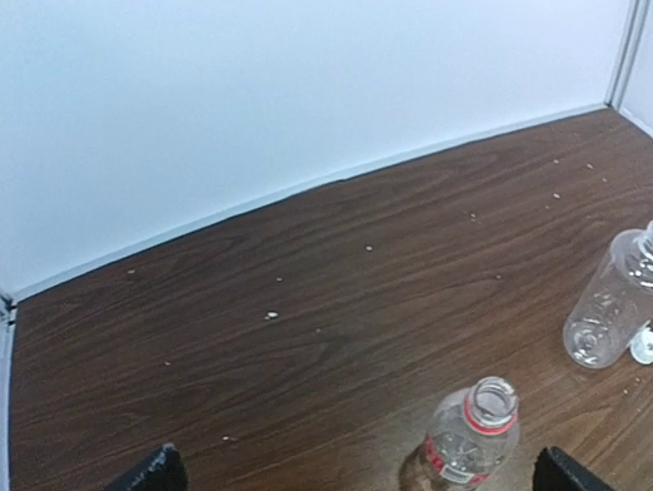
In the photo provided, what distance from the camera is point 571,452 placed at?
303 millimetres

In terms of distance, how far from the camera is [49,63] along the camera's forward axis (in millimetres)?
365

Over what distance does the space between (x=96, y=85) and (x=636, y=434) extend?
26.33 inches

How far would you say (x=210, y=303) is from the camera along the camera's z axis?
18.43 inches

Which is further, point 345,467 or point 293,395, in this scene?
point 293,395

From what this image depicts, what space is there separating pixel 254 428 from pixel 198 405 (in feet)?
0.212

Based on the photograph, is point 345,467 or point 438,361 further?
point 438,361

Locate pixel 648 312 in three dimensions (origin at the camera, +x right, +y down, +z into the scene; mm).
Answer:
(266, 54, 274)

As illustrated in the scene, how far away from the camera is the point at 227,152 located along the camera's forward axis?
1.728 ft

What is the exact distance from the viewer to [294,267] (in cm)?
49.0

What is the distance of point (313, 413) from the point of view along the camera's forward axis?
0.367m

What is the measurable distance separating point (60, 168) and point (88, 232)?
0.344 ft

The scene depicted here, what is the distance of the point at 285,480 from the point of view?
32.7 centimetres

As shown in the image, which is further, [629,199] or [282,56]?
[629,199]

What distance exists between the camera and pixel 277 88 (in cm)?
49.3

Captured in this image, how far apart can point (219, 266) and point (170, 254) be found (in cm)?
7.8

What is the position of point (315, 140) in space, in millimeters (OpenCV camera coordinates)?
(-15, -142, 564)

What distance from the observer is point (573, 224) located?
19.14 inches

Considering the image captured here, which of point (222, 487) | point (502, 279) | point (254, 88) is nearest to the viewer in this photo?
point (222, 487)

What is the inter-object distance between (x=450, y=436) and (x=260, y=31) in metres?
0.442

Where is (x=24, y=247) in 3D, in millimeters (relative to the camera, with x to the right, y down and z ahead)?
(-426, 0, 490)

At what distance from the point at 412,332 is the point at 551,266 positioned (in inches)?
7.52

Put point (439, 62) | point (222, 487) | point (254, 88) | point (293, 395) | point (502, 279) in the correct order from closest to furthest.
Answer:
point (222, 487), point (293, 395), point (502, 279), point (254, 88), point (439, 62)
